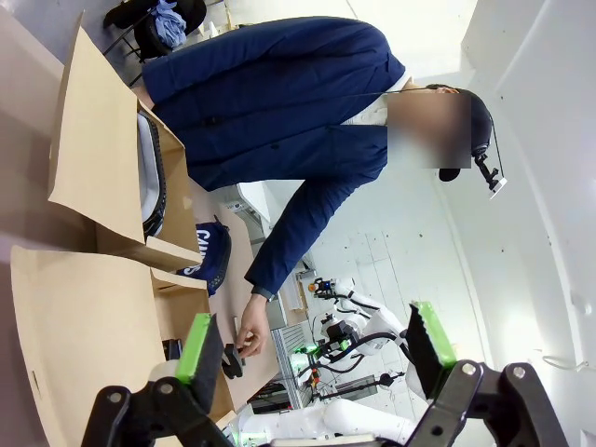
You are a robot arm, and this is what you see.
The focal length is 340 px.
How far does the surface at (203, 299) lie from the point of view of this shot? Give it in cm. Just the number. 55.7
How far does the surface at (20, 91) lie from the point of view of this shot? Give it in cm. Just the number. 29.4
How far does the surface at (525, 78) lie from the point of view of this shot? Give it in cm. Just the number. 174.4
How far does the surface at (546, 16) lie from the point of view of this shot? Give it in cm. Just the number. 130.8
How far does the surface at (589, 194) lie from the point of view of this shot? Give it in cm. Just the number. 141.1
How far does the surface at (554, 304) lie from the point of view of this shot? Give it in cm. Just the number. 186.8
